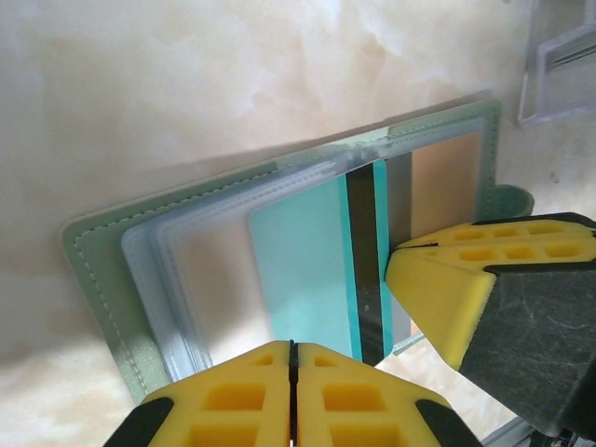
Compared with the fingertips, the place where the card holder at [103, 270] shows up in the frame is higher.
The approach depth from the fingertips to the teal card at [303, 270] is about 36 millimetres.
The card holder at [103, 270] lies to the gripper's left.
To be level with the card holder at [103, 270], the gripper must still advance 8 millimetres.
